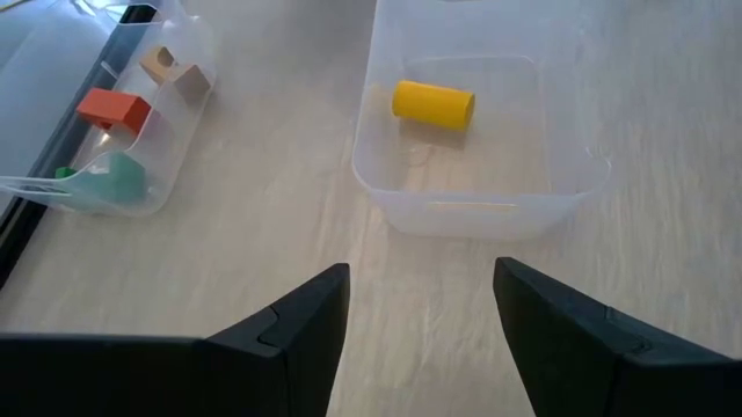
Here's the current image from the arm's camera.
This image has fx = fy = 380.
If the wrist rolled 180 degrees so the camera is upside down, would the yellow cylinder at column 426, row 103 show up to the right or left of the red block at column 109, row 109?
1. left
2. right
1
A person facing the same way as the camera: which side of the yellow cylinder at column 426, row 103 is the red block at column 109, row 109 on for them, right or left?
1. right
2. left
2
